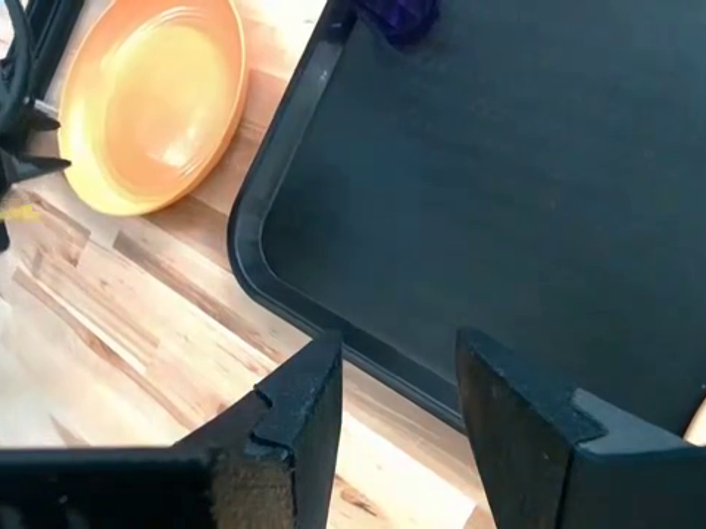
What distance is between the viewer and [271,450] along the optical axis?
0.183 feet

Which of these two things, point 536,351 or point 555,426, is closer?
point 555,426

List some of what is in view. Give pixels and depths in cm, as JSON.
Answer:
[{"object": "plate", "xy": [159, 102], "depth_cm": 50.2}]

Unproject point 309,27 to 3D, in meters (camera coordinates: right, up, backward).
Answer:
(-0.039, 0.216, -0.433)

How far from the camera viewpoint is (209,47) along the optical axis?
18.87 inches

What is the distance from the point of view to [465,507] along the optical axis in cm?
32.3

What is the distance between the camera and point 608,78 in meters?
0.319

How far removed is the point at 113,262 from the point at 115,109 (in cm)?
17.0

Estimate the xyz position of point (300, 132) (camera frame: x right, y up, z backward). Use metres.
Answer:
(-0.045, 0.115, -0.418)

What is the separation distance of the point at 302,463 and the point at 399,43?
0.388 meters

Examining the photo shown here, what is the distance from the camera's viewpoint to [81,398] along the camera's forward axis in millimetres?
497

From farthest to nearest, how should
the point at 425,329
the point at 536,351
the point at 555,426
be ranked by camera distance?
the point at 425,329 > the point at 536,351 > the point at 555,426

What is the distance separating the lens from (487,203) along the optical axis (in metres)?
0.343

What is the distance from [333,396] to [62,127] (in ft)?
1.840

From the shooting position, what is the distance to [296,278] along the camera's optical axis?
0.402 meters

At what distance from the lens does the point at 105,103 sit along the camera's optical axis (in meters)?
0.530

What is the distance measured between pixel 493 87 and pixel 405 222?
119 mm

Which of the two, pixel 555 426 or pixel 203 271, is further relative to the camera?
pixel 203 271
